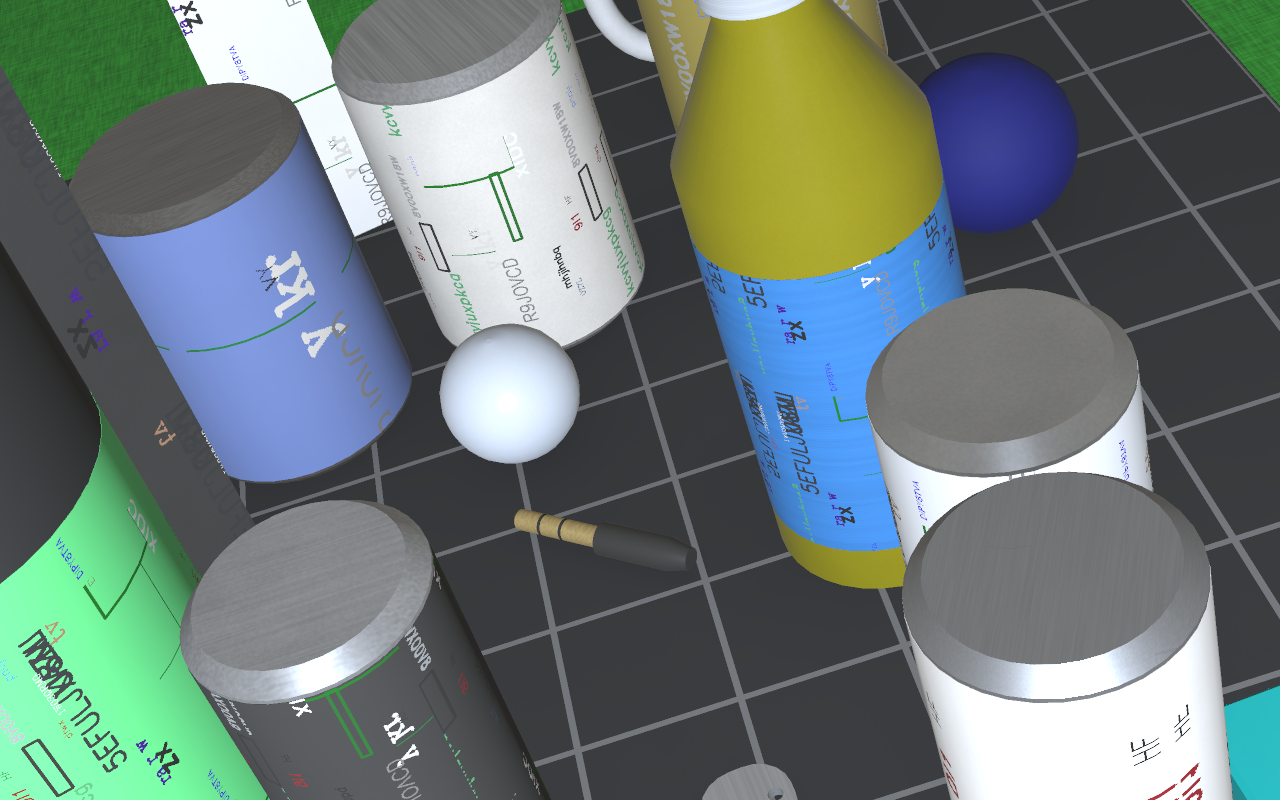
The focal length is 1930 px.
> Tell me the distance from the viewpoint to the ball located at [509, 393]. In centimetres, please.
56.9 centimetres
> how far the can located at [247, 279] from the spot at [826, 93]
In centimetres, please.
20.8 centimetres
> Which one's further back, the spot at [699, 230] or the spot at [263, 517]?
The spot at [263, 517]
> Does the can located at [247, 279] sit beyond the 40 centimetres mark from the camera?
Yes
